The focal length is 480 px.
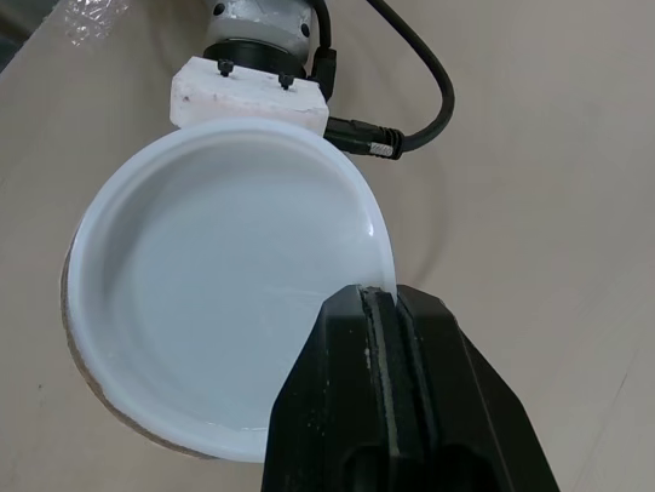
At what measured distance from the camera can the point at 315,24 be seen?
220 millimetres

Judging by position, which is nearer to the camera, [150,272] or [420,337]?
[420,337]

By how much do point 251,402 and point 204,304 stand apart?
0.92 inches

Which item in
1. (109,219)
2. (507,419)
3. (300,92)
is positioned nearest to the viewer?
(507,419)

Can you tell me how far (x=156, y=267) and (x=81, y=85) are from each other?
0.18 metres

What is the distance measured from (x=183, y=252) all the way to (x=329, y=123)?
2.77 inches

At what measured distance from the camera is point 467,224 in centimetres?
28.8

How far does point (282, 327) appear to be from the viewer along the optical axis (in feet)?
0.34

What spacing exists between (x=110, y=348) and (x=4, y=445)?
0.621 feet

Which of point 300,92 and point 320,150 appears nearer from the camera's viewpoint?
point 320,150

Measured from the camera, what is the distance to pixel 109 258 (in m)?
0.10

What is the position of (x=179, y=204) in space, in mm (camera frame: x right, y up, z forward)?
(-31, 9, 100)

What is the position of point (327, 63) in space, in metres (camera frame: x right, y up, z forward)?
(0.000, 0.078, 0.205)

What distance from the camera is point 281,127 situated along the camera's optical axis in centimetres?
9.5

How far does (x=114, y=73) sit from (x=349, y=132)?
0.15 m

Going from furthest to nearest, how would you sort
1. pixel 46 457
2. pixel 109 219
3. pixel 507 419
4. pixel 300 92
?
pixel 46 457
pixel 300 92
pixel 109 219
pixel 507 419

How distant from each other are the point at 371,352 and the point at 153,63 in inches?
9.23

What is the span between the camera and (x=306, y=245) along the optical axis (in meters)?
0.10

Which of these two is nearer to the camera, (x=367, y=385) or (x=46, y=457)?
(x=367, y=385)

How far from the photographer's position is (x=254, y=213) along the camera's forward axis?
4.08 inches

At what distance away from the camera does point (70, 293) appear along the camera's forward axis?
93 millimetres

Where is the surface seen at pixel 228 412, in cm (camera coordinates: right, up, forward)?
(-2.1, -3.5, 10.0)

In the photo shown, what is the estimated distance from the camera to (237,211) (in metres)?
0.10
